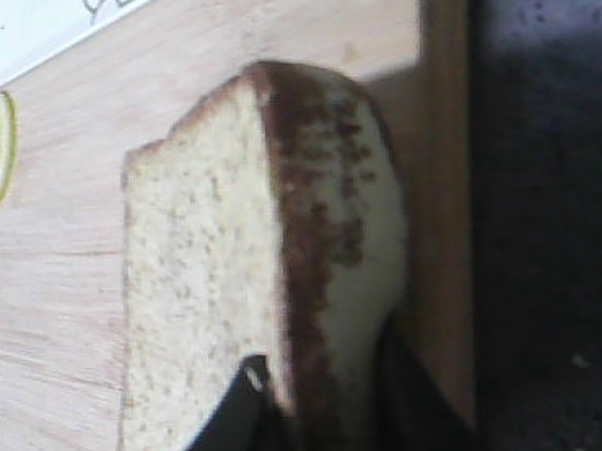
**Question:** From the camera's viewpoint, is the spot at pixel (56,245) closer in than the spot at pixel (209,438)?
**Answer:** no

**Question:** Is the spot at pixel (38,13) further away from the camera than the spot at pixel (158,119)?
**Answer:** yes

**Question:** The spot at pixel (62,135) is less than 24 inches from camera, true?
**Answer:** yes

